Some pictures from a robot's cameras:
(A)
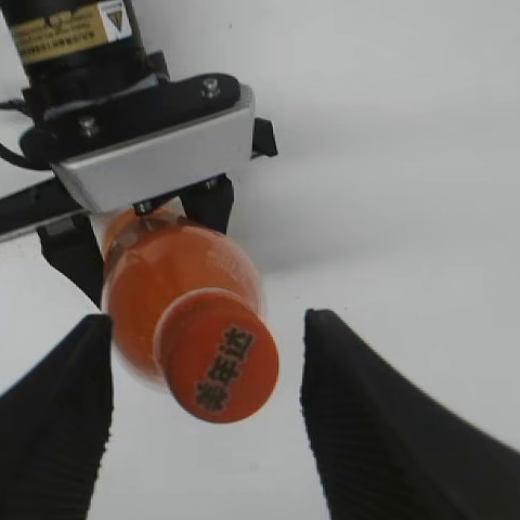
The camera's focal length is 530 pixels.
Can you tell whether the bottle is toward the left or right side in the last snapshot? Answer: Left
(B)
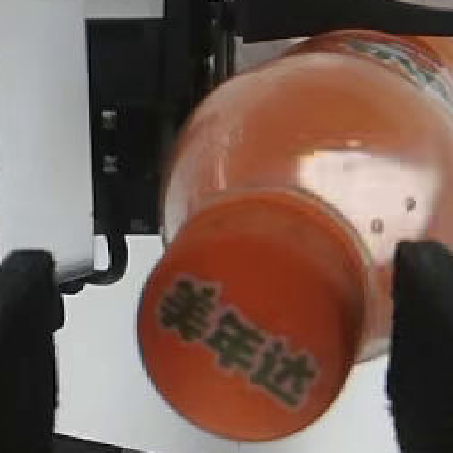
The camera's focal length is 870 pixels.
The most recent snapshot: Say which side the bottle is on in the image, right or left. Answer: Right
